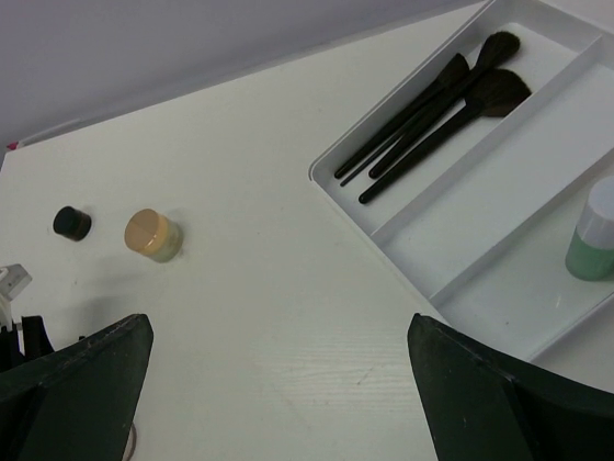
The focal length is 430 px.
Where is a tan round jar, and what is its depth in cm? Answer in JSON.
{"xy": [152, 235], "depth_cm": 51.1}
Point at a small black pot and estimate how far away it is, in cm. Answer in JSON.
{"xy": [71, 223], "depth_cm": 61.9}
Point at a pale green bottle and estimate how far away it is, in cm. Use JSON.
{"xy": [599, 244], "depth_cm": 27.3}
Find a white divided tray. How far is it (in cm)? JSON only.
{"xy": [368, 214], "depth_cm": 43.9}
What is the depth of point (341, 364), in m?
0.41
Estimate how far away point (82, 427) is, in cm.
10.0
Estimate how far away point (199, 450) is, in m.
0.44
